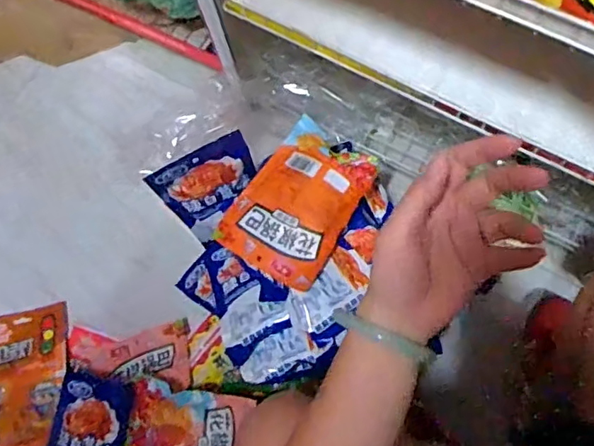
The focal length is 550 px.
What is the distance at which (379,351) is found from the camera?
37.1 cm

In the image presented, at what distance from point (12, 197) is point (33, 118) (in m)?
0.15

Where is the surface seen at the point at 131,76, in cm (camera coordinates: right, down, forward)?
(-30.3, -27.0, 102.9)

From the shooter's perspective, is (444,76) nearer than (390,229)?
No

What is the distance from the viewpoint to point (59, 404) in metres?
0.86

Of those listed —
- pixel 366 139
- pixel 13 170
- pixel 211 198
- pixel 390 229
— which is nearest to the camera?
pixel 390 229

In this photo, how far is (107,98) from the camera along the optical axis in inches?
39.94

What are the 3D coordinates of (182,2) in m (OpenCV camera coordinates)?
(-0.198, -0.383, 0.969)

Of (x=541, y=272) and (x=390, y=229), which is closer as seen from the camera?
(x=390, y=229)

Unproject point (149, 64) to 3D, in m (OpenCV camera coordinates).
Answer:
(-0.273, -0.294, 1.034)

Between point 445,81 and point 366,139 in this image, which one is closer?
point 445,81

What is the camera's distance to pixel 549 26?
0.44 metres

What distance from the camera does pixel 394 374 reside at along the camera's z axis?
37.3cm

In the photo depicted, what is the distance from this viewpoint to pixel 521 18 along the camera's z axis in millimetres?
450

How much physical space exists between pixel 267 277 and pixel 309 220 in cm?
9.5

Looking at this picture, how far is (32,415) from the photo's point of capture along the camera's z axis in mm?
844

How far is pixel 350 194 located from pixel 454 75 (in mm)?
207

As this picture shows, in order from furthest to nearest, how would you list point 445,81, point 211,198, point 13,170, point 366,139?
point 13,170 → point 366,139 → point 211,198 → point 445,81

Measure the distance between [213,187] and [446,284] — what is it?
493 millimetres

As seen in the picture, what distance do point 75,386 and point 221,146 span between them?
0.45 metres

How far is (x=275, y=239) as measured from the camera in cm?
75.0

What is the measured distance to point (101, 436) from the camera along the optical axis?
80.7cm

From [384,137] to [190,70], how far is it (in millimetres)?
389
